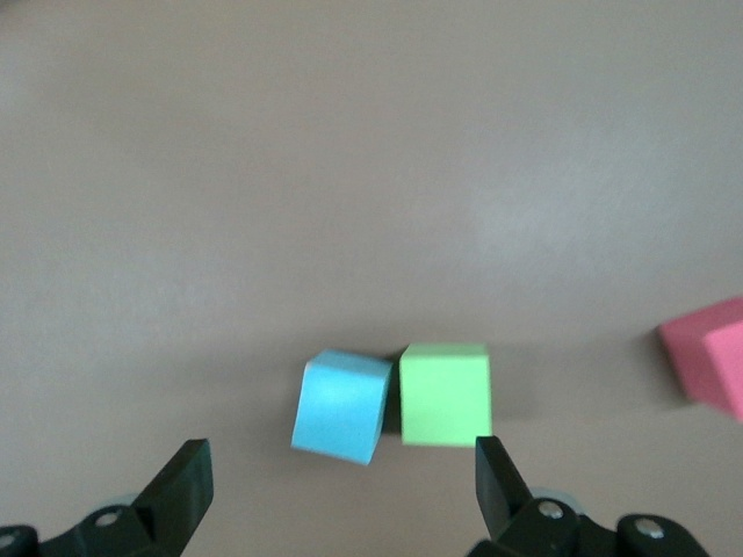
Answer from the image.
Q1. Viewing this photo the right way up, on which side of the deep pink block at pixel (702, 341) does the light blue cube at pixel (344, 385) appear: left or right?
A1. left

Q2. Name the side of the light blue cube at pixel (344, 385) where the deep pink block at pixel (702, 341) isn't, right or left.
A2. left

